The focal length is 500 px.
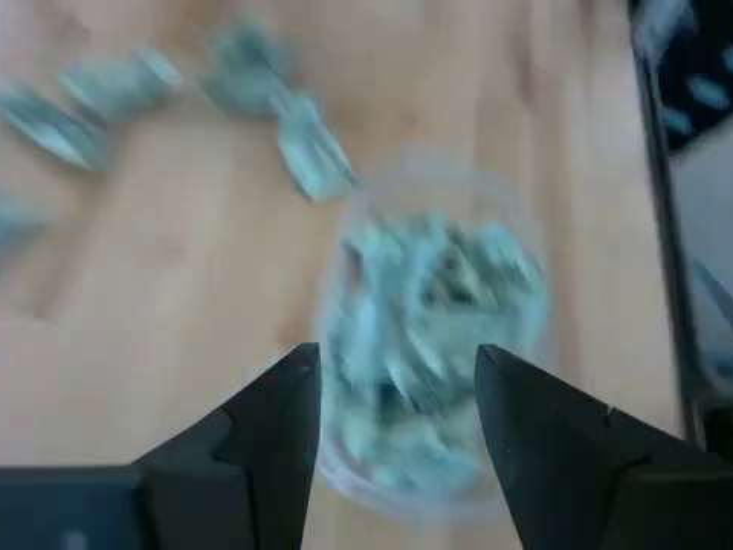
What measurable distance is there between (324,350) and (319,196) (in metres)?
0.097

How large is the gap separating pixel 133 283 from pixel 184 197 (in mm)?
48

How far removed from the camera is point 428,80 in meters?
0.316

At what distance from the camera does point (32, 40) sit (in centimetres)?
23.6

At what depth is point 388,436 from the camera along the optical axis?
0.607 feet

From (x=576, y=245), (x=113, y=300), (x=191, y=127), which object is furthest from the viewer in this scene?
(x=576, y=245)

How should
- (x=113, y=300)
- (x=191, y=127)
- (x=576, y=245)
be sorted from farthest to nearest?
1. (x=576, y=245)
2. (x=191, y=127)
3. (x=113, y=300)

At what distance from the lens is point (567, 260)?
0.294 m

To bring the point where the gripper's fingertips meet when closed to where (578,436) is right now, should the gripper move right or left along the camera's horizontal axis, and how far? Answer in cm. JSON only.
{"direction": "right", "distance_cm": 2.1}

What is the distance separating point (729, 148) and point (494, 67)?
2002 mm

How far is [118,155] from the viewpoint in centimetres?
22.7

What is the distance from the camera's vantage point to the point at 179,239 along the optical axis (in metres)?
0.221

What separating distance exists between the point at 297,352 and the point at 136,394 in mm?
121

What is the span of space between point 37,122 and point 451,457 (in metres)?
0.219

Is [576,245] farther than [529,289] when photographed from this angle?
Yes

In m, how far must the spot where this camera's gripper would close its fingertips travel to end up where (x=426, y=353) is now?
0.081

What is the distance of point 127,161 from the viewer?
228 mm

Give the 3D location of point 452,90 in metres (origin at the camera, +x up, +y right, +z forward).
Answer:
(0.118, 0.055, 0.319)

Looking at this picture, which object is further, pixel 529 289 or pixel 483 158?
pixel 483 158

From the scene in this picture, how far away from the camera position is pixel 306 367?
91mm

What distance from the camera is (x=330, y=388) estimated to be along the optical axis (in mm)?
187

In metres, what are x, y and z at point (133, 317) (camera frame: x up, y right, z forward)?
(-0.017, -0.096, 0.202)

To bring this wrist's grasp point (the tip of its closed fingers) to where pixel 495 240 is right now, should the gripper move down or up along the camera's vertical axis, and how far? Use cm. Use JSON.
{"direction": "up", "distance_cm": 3.5}

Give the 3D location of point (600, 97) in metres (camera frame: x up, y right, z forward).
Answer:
(0.132, 0.174, 0.369)

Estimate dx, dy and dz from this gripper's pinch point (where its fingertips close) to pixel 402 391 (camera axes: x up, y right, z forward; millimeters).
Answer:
(-25, 6, 80)

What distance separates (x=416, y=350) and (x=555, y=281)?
0.133m
